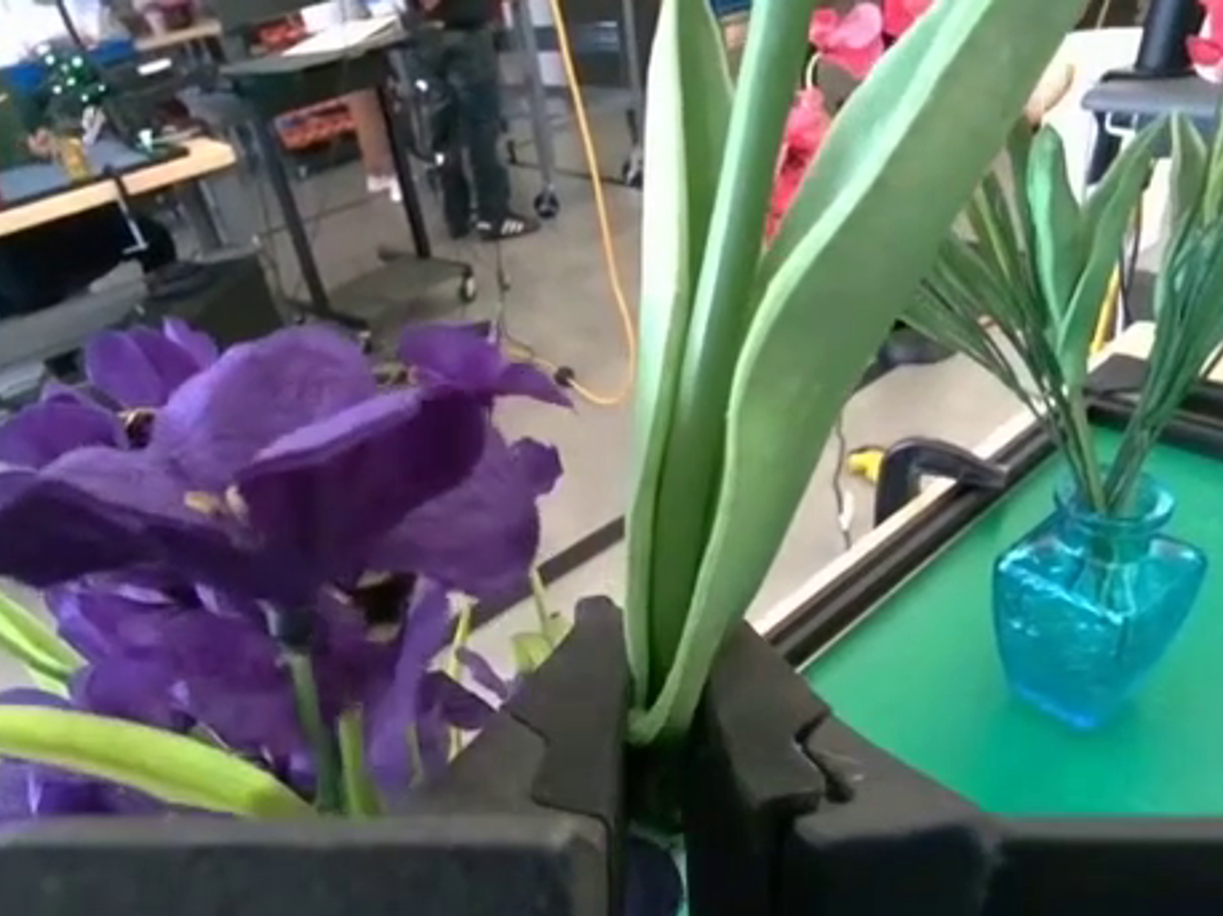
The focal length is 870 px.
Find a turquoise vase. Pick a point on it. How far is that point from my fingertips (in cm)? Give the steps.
Where the fingertips would meet: pixel (640, 640), depth ≈ 11.0 cm
Turquoise vase: pixel (1096, 578), depth ≈ 38.1 cm
Forward = object depth - fingertip depth = 38.1 - 11.0 = 27.1 cm
Right of the fingertips ≈ 22.8 cm
Down from the fingertips ≈ 2.0 cm
Distance = √(forward² + right² + down²) = √(27.1² + 22.8² + 2.0²) = 35.5 cm
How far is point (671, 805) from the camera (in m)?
0.088
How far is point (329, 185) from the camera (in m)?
4.579
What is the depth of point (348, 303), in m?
3.441
